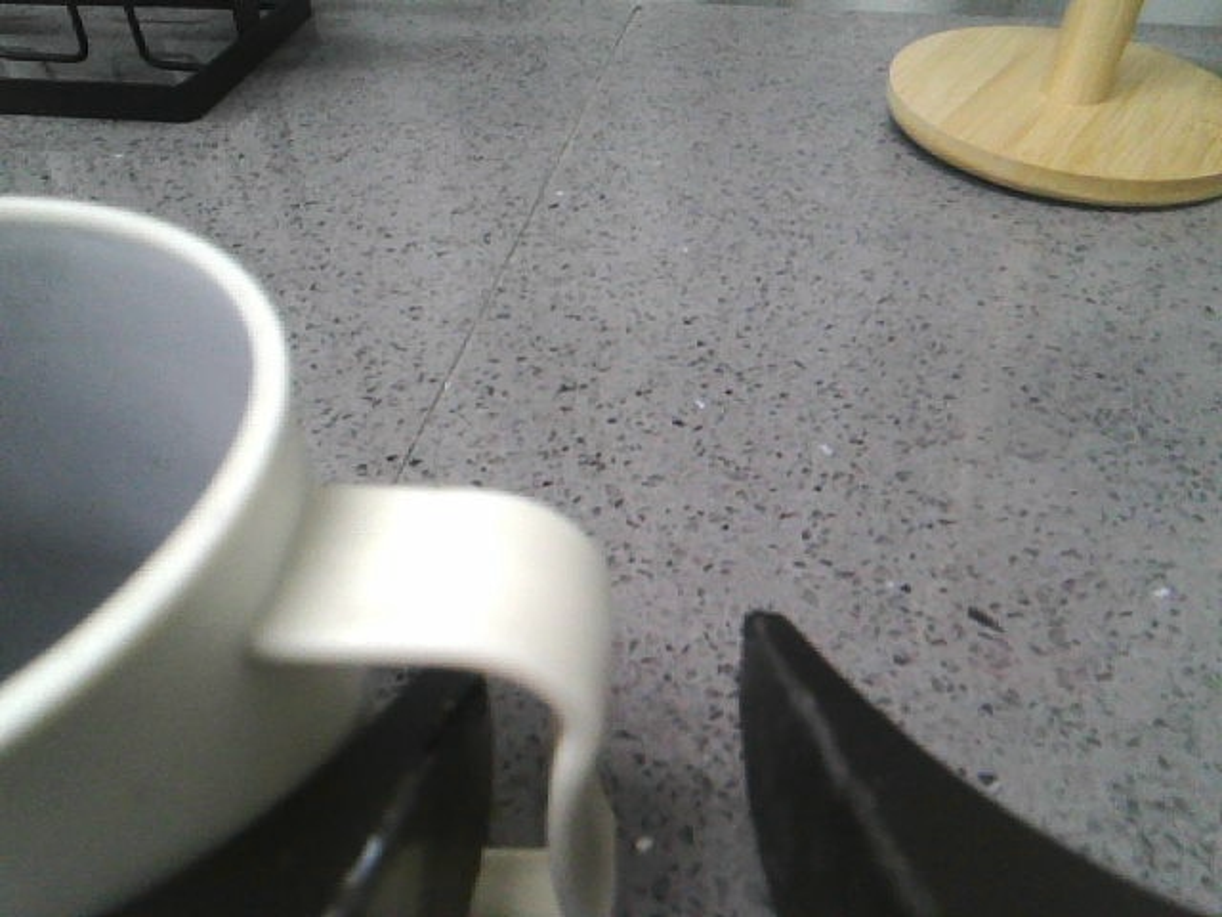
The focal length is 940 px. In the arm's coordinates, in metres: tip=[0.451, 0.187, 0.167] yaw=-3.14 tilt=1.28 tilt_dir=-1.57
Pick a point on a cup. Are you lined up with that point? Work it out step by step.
Cup: at (201, 600)
Where the gripper would land if lowered vertically: (631, 861)
Error right in the image ≈ -0.028 m
Error up in the image ≈ -0.031 m, ignoring height (the point only appears above the landing spot because of the viewpoint)
Image right, in the arm's axes = (cos(yaw), sin(yaw)) = (cos(-3.14), sin(-3.14)) = (-1.000, -0.002)
Image up, in the arm's axes = (-sin(yaw), cos(yaw)) = (0.002, -1.000)
Move = error right × image right + error up × image up = -0.028 × (-1.000, -0.002) + (-0.031) × (0.002, -1.000) = (0.028, 0.031) m
Target = tip + move = (0.451, 0.187) + (0.028, 0.031) = (0.479, 0.218) m
Distance to move = √(0.028² + 0.031²) = 0.042 m
Lined up (within 0.02 m)? 0.042 ≥ 0.02, so no
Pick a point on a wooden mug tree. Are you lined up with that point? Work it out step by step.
Wooden mug tree: at (1072, 113)
Where the gripper would land if lowered vertically: (631, 861)
Error right in the image ≈ 0.152 m
Error up in the image ≈ 0.247 m
Image right, in the arm's axes = (cos(yaw), sin(yaw)) = (cos(-3.14), sin(-3.14)) = (-1.000, -0.002)
Image up, in the arm's axes = (-sin(yaw), cos(yaw)) = (0.002, -1.000)
Move = error right × image right + error up × image up = 0.152 × (-1.000, -0.002) + 0.247 × (0.002, -1.000) = (-0.152, -0.247) m
Target = tip + move = (0.451, 0.187) + (-0.152, -0.247) = (0.299, -0.060) m
Distance to move = √((-0.152)² + (-0.247)²) = 0.290 m
Lined up (within 0.02 m)? 0.290 ≥ 0.02, so no
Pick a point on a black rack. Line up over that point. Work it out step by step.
Black rack: at (176, 86)
Where the gripper would land if lowered vertically: (631, 861)
Error right in the image ≈ -0.159 m
Error up in the image ≈ 0.273 m
Image right, in the arm's axes = (cos(yaw), sin(yaw)) = (cos(-3.14), sin(-3.14)) = (-1.000, -0.002)
Image up, in the arm's axes = (-sin(yaw), cos(yaw)) = (0.002, -1.000)
Move = error right × image right + error up × image up = -0.159 × (-1.000, -0.002) + 0.273 × (0.002, -1.000) = (0.160, -0.273) m
Target = tip + move = (0.451, 0.187) + (0.160, -0.273) = (0.611, -0.086) m
Distance to move = √(0.160² + (-0.273)²) = 0.316 m
Lined up already (within 0.02 m)? 0.316 ≥ 0.02, so no
